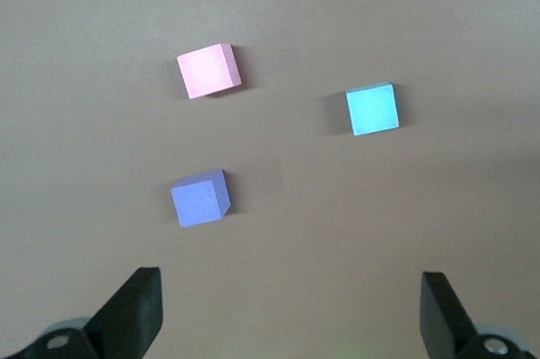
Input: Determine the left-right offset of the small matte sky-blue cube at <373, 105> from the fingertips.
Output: Right: 82 mm.
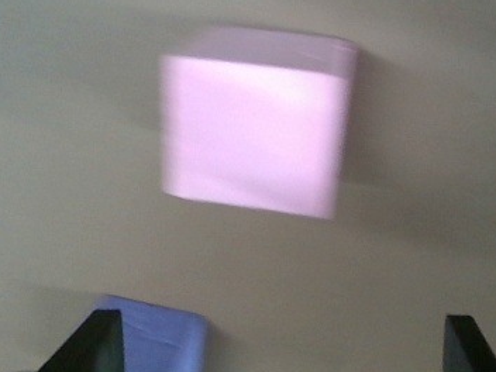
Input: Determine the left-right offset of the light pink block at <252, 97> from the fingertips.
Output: Left: 14 mm.
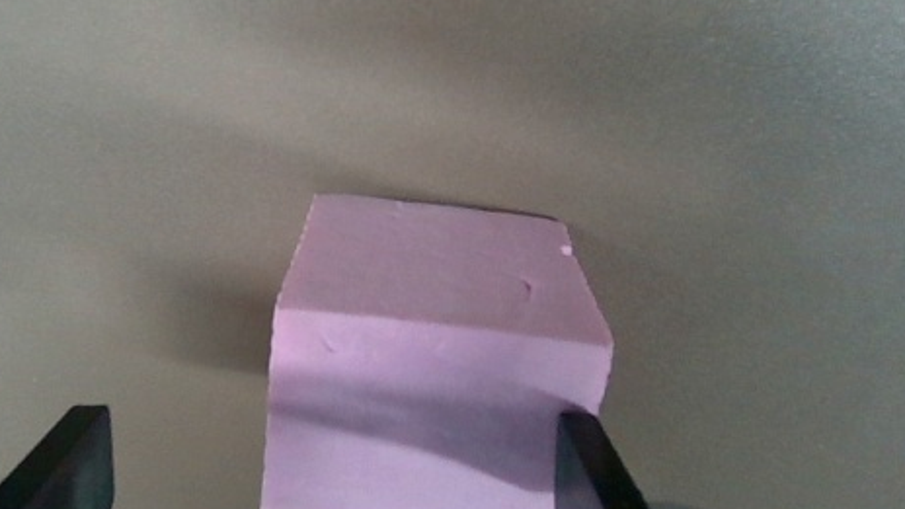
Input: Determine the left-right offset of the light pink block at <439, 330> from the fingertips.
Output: Right: 21 mm.
